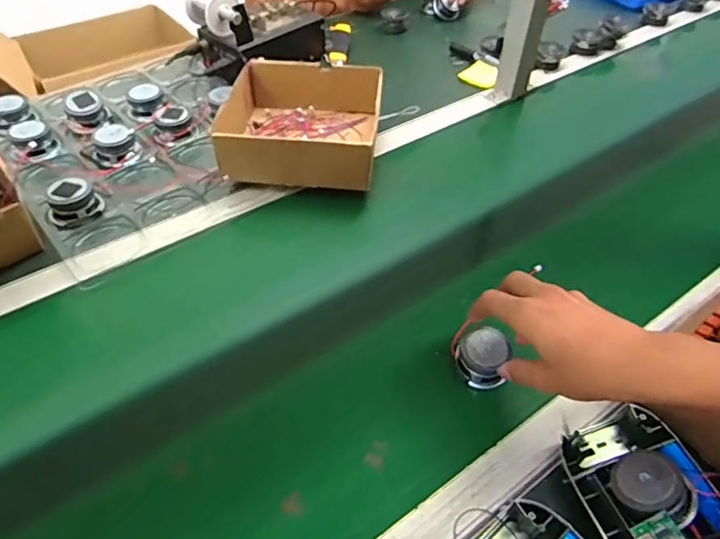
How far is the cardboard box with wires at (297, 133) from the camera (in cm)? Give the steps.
Endpoints: (212, 125), (378, 125)
Real size ~ 22.8 cm
Apparent size = 378 - 212 = 166 px
Focal length ~ 530 px
Depth = focal length * real size / apparent size = 530 * 22.8 / 166 = 72.8 cm
